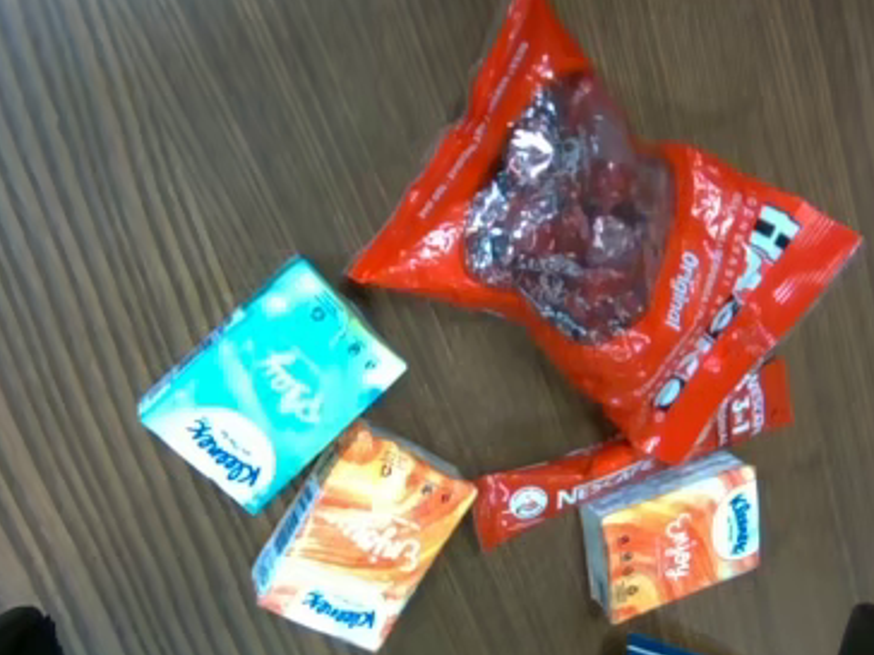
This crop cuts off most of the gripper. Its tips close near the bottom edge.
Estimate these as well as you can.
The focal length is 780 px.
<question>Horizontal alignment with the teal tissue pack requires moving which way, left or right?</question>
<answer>left</answer>
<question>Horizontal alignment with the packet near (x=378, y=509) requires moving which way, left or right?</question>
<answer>left</answer>
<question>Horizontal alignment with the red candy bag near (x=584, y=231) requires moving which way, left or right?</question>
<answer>right</answer>
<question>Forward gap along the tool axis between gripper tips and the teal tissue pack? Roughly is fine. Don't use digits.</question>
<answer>sixteen centimetres</answer>
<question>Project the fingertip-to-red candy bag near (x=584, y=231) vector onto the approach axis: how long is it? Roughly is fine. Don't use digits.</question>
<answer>nineteen centimetres</answer>
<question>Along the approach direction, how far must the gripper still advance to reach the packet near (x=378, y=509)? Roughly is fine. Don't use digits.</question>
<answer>sixteen centimetres</answer>
